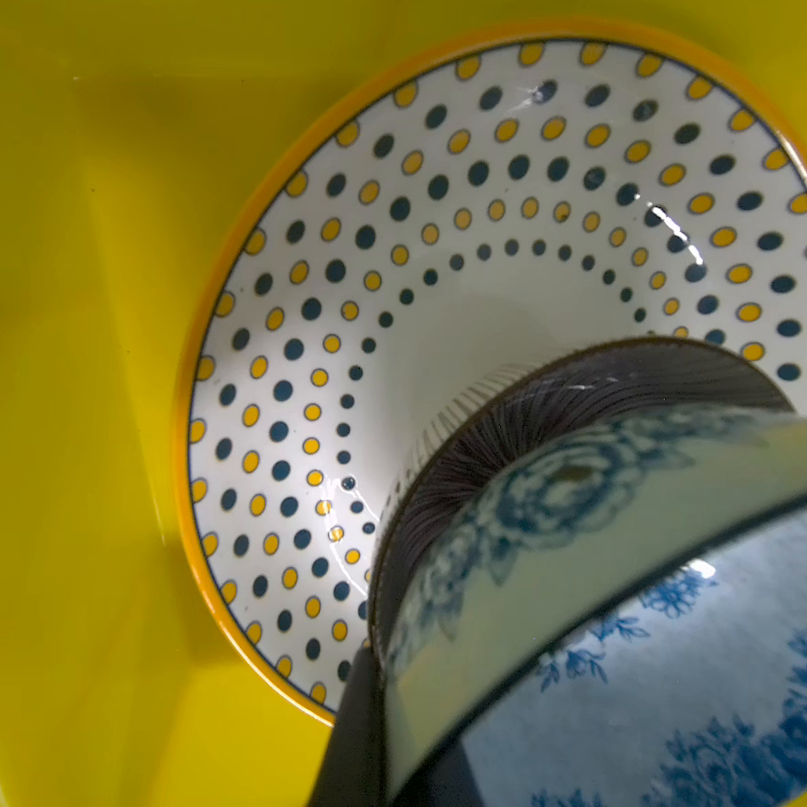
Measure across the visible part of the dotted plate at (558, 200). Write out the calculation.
Actual span: about 17.8 cm
Edges: (192, 505), (788, 143)
Apparent span = sqrt((788 - 192)^2 + (505 - 143)^2) = 697 px
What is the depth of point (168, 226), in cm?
15.3
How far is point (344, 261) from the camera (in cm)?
12.9
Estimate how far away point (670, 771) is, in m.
0.121
